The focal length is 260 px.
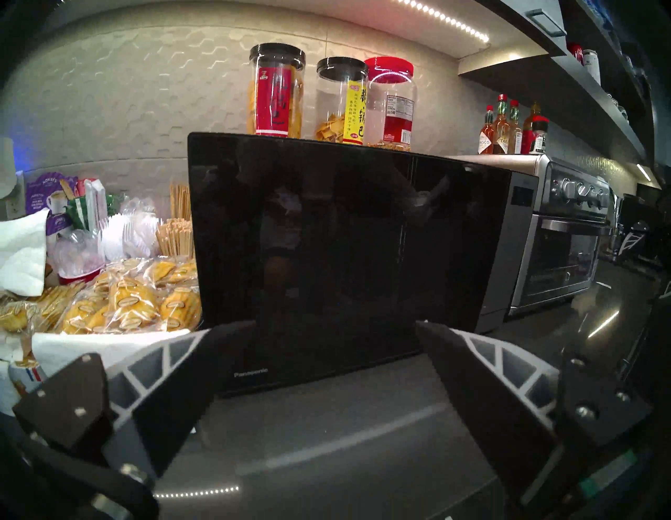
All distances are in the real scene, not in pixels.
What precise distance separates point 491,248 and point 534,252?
14.6 centimetres

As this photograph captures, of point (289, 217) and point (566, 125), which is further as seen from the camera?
point (566, 125)

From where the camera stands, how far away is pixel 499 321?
46.5 centimetres

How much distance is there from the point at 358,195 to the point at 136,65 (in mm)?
586

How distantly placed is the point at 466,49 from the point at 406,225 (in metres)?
0.675

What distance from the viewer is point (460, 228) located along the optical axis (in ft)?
1.141

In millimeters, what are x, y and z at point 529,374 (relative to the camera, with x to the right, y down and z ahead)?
(54, 32, 62)

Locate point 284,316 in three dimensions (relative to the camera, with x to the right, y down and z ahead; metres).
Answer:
(-0.057, 0.067, 0.290)

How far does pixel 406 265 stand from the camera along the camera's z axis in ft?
1.090

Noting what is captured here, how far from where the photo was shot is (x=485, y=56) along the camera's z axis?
587 mm

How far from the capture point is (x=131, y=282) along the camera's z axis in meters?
0.296

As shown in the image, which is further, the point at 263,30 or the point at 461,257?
the point at 263,30

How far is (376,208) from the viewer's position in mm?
287

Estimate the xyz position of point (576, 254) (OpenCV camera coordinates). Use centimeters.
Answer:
(58.6, -1.0, 52.5)

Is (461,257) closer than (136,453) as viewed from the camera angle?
No

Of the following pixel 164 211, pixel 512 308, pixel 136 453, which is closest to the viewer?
pixel 136 453

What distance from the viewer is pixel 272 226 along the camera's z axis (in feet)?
0.826

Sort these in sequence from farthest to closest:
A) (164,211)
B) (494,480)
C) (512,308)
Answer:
(164,211) → (512,308) → (494,480)

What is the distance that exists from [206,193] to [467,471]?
0.378m

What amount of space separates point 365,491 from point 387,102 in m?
0.631

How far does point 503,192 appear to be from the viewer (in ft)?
1.182

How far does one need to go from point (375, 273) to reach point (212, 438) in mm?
266

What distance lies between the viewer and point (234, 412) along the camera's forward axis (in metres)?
0.283
